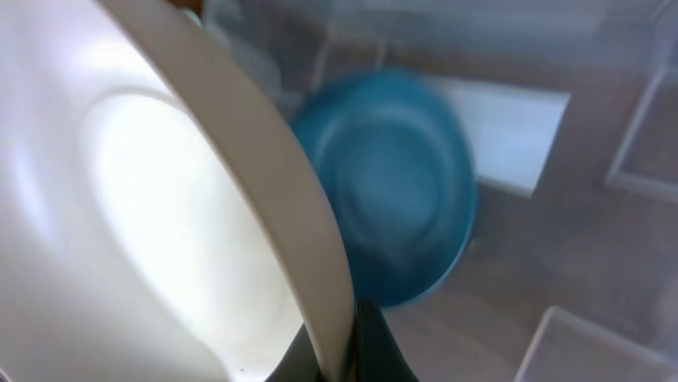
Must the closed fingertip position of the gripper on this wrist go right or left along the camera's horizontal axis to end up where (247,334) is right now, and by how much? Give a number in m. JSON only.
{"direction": "left", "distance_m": 0.036}

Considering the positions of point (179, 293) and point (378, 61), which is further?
point (378, 61)

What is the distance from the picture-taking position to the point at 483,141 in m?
0.29

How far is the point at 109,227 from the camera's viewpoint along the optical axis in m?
0.15

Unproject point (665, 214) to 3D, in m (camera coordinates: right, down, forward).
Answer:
(0.216, 0.016, 0.223)

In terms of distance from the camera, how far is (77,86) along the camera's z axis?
0.399ft

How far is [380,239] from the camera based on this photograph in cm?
32.5

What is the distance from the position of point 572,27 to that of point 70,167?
32.6 centimetres

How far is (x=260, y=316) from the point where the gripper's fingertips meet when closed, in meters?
0.05

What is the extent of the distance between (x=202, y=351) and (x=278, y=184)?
12.1 centimetres

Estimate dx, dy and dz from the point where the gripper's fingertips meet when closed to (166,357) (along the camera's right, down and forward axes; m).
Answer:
(-0.075, 0.040, 0.058)

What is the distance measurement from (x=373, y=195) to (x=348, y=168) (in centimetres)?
4.0

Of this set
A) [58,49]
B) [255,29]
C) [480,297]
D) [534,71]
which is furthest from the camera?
[255,29]

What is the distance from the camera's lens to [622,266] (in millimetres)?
236

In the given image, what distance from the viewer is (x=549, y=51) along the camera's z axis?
0.26 m

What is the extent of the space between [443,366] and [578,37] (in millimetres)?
292

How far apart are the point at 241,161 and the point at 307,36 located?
38.8 cm

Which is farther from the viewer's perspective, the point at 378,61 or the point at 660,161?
the point at 378,61

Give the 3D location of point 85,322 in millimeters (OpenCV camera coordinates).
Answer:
(-112, 59, 151)

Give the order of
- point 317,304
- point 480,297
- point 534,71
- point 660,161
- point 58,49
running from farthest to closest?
1. point 480,297
2. point 534,71
3. point 660,161
4. point 58,49
5. point 317,304

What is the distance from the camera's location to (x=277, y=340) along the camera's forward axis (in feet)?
0.43

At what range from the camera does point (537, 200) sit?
26.6 centimetres

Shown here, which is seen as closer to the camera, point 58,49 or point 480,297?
point 58,49

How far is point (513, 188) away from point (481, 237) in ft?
0.16

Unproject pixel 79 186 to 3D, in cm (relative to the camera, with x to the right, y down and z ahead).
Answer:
(-11.0, -0.1, 14.6)

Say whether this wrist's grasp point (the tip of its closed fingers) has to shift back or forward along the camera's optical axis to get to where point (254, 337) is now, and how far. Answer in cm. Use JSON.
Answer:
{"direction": "forward", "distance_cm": 4.2}

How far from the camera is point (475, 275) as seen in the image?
29.6 centimetres
